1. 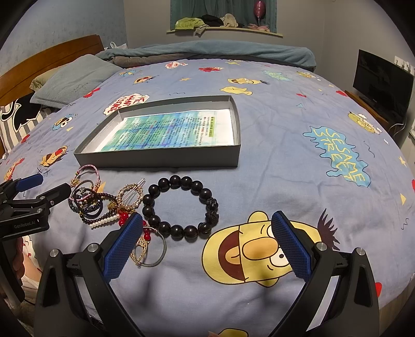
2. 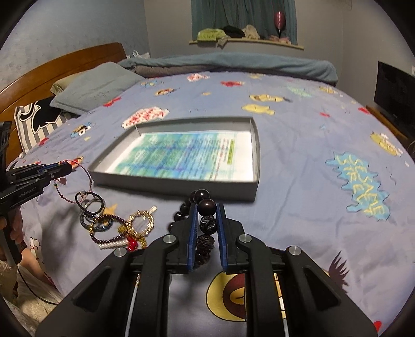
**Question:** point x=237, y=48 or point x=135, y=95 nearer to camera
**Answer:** Point x=135, y=95.

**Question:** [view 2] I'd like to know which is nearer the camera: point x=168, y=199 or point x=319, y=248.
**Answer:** Point x=319, y=248.

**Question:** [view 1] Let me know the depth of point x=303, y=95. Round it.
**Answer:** Around 43cm.

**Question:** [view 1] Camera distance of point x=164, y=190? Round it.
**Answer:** Around 20cm.

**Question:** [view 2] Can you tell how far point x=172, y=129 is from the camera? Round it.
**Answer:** Around 36cm.

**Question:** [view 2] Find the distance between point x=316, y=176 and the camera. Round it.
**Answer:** Around 21cm.

